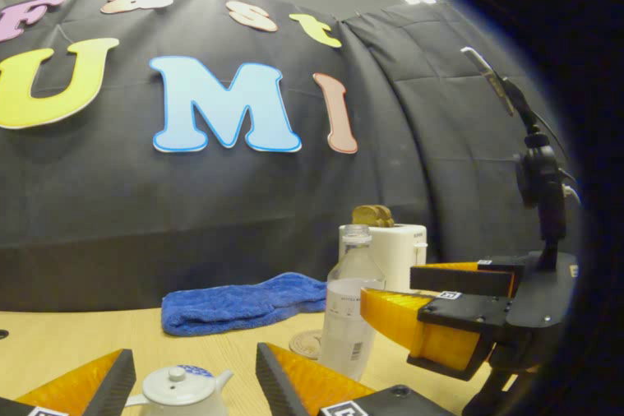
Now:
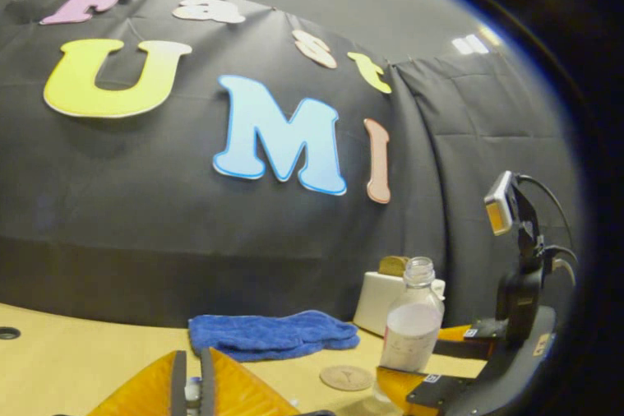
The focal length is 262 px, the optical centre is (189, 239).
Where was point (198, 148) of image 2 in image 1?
[139, 132]
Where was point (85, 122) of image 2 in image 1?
[29, 132]
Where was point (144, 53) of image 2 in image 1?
[73, 55]
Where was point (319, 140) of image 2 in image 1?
[263, 102]
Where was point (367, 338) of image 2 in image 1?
hidden
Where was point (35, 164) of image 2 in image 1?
out of view
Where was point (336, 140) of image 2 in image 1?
[283, 99]
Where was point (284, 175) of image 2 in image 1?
[229, 141]
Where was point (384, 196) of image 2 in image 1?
[349, 146]
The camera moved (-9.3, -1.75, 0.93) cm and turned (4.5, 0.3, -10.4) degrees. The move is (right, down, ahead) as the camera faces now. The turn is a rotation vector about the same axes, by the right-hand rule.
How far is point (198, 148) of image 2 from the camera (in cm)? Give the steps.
Match in image 1: (139, 132)
Lens distortion: too large to triangulate
Estimated depth ≈ 55.1 cm
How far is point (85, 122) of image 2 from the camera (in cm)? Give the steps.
Match in image 1: (29, 132)
Lens distortion: too large to triangulate
Estimated depth ≈ 49.7 cm
